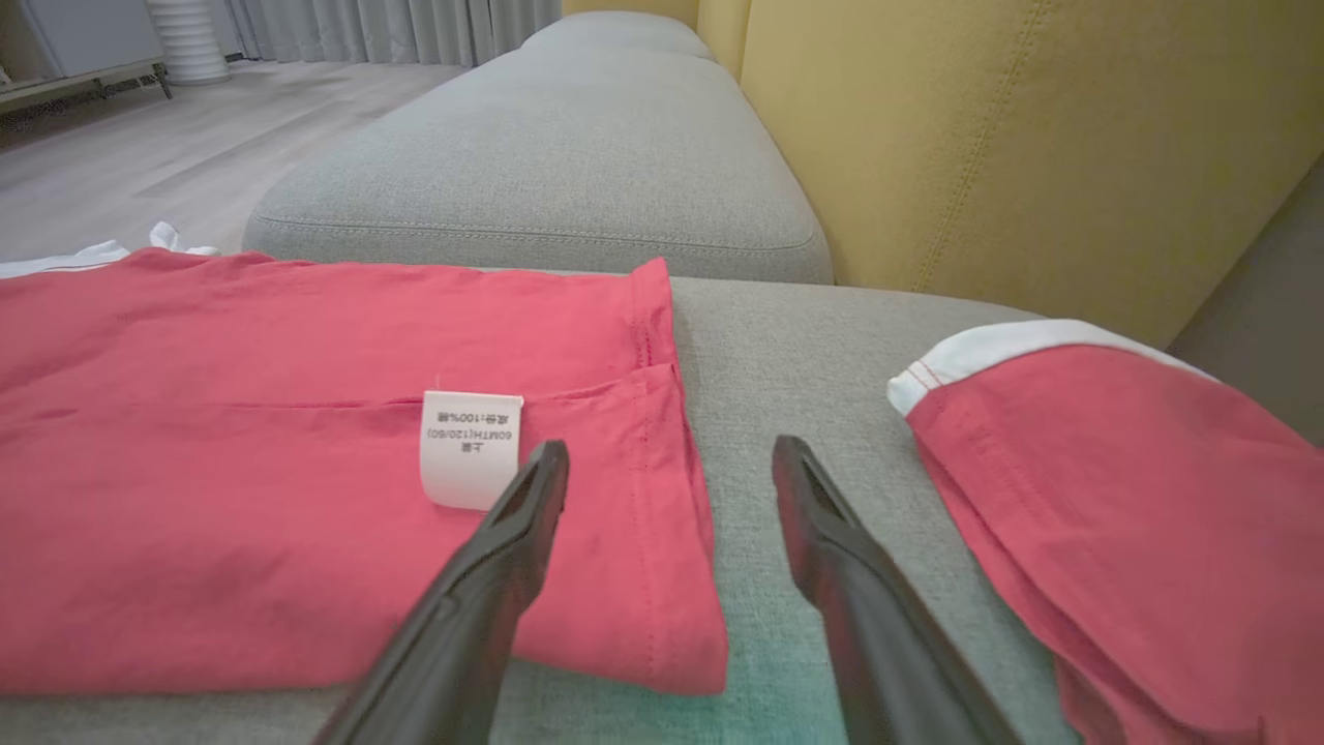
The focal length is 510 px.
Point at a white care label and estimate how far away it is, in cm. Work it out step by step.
Pixel: (471, 420)
Opposite edges: (464, 508), (473, 393)
Apparent size = sqrt((473 - 464)**2 + (508 - 393)**2) = 115 px
Actual size ~ 3.2 cm
Depth = focal length * actual size / apparent size = 510 * 3.2 / 115 = 14.2 cm
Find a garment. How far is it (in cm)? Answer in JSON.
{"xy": [228, 539], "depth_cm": 12.0}
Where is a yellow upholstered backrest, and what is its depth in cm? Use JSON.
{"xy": [1050, 153], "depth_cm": 35.5}
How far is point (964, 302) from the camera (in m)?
0.334
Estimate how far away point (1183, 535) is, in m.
0.122
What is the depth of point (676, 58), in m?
1.065
